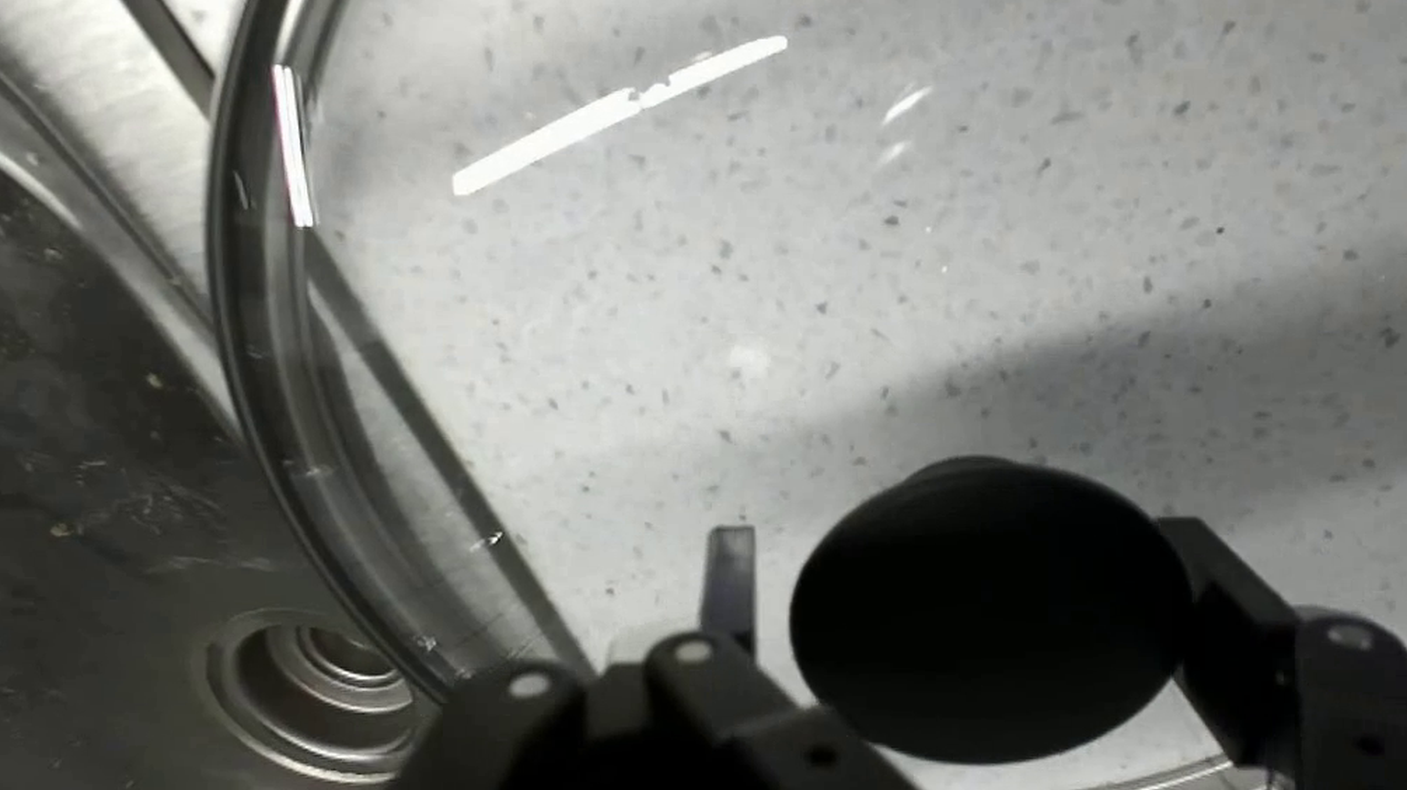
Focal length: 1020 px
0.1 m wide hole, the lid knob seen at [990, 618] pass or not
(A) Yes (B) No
A
